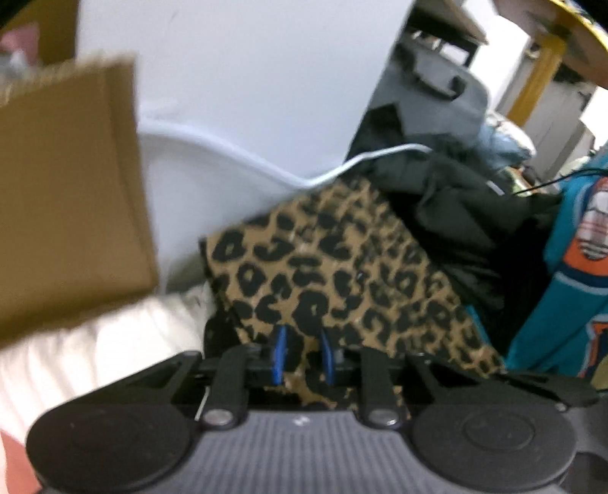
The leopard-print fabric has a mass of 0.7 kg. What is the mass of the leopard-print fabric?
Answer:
0.7 kg
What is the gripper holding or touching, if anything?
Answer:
Nothing clearly; its fingers look open
Range to the folded leopard-print garment seen at 334,274?
Answer:
That's 7.1 inches.
How far is the point at 92,358 from where the picture was taken?
Answer:
Roughly 5.7 inches.
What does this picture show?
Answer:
A gripper with blue-tipped fingers is in front of a leopard-print piece of fabric, with a cardboard box on the left, a white cable behind, and dark and teal fabric on the right.
